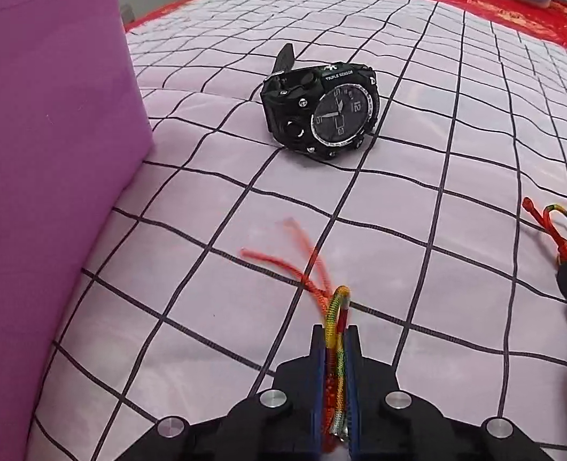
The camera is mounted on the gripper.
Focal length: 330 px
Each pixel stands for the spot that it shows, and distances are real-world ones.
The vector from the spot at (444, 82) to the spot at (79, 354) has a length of 11.9 inches.
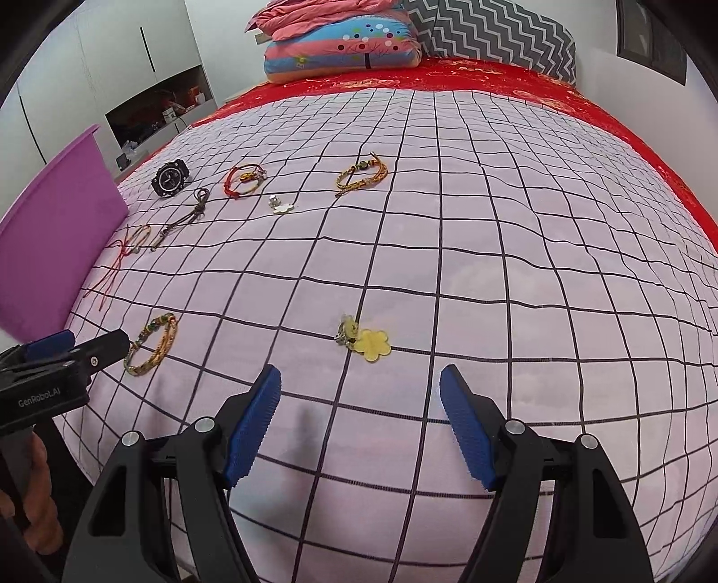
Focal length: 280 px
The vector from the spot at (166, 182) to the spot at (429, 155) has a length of 15.2 inches.
